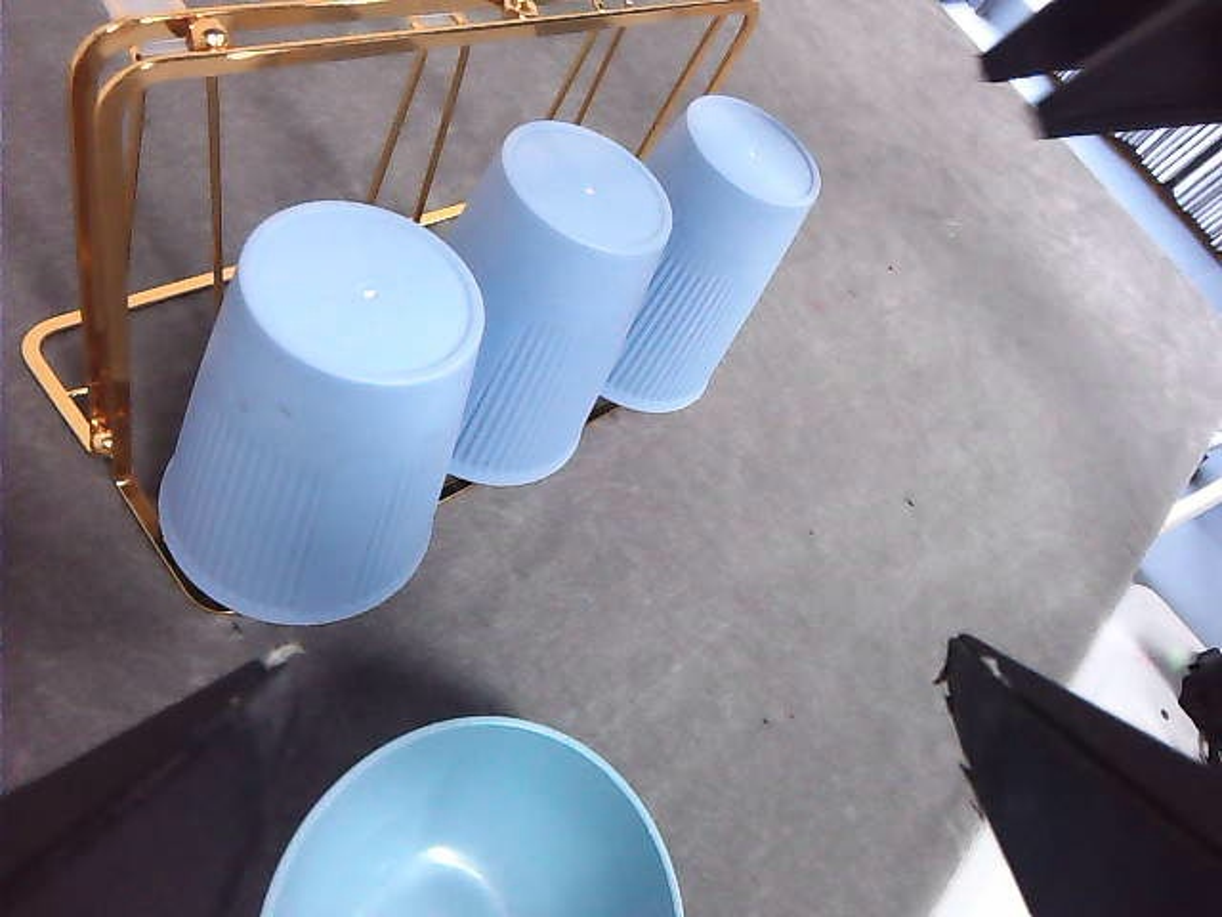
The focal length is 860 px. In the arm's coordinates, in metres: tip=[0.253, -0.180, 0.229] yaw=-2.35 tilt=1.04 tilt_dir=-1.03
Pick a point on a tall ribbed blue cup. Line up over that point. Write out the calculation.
Tall ribbed blue cup: pixel (302, 478)
Spot straight below the gripper: (385, 904)
Error right in the picture ≈ -0.052 m
Error up in the picture ≈ 0.074 m
Picture right, in the arm's axes = (cos(yaw), sin(yaw)) = (cos(-2.35), sin(-2.35)) = (-0.703, -0.711)
Picture up, in the arm's axes = (-sin(yaw), cos(yaw)) = (0.711, -0.703)
Move = error right · picture right + error up · picture up = -0.052 · (-0.703, -0.711) + 0.074 · (0.711, -0.703) = (0.089, -0.015) m
Goal = tip + move = (0.253, -0.180) + (0.089, -0.015) = (0.342, -0.195) m
Distance to move = √(0.089² + (-0.015)²) = 0.090 m
Lined up before moving (within 0.02 m)? 0.090 ≥ 0.02, so no
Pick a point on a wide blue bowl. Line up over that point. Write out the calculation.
Wide blue bowl: pixel (482, 816)
Spot straight below the gripper: (385, 904)
Error right in the picture ≈ 0.025 m
Error up in the picture ≈ 0.025 m
Picture right, in the arm's axes = (cos(yaw), sin(yaw)) = (cos(-2.35), sin(-2.35)) = (-0.703, -0.711)
Picture up, in the arm's axes = (-sin(yaw), cos(yaw)) = (0.711, -0.703)
Move = error right · picture right + error up · picture up = 0.025 · (-0.703, -0.711) + 0.025 · (0.711, -0.703) = (0.000, -0.035) m
Goal = tip + move = (0.253, -0.180) + (0.000, -0.035) = (0.253, -0.215) m
Distance to move = √(0.000² + (-0.035)²) = 0.035 m
Lined up before moving (within 0.02 m)? 0.035 ≥ 0.02, so no
